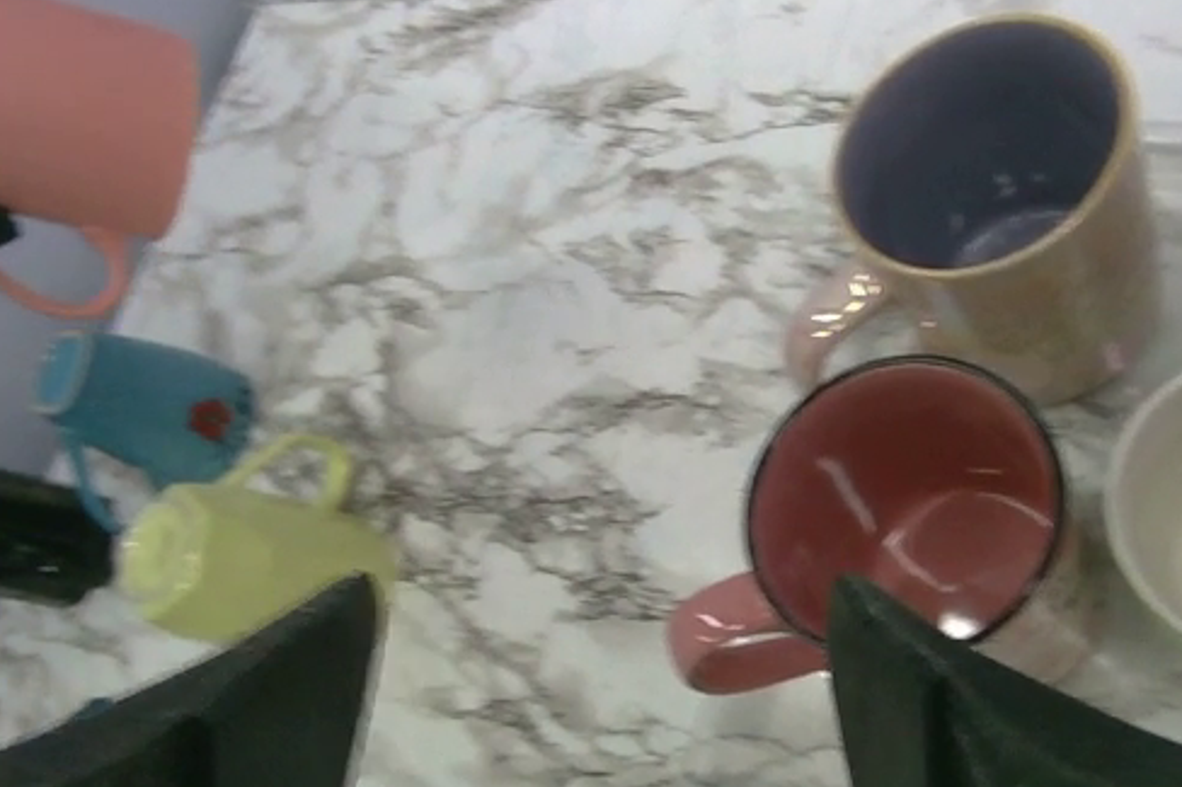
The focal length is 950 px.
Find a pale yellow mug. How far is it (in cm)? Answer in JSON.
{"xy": [221, 555], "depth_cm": 42.1}
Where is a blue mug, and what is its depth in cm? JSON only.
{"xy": [168, 410], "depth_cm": 55.4}
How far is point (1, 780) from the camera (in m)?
0.073
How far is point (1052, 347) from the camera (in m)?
0.308
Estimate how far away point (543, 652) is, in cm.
44.2
